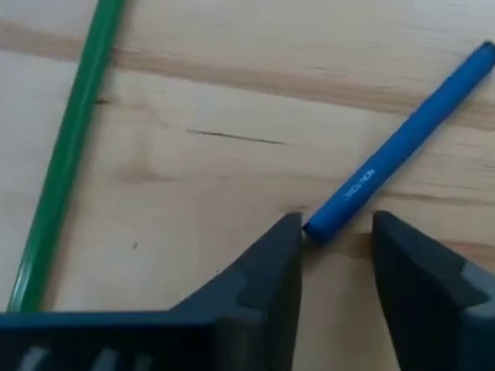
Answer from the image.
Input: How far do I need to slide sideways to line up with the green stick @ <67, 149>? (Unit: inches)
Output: 3.0 in to the left
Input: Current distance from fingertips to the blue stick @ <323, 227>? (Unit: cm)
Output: 1.0 cm
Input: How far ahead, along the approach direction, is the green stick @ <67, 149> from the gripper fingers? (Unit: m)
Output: 0.009 m
